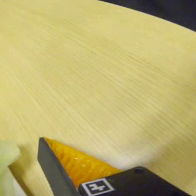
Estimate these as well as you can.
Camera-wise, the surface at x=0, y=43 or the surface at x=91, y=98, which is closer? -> surface at x=91, y=98
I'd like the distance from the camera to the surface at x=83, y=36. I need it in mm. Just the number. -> 232
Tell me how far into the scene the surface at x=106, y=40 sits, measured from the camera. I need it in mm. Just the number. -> 220
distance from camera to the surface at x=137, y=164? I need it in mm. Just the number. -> 145
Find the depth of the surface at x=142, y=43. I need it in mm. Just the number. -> 205
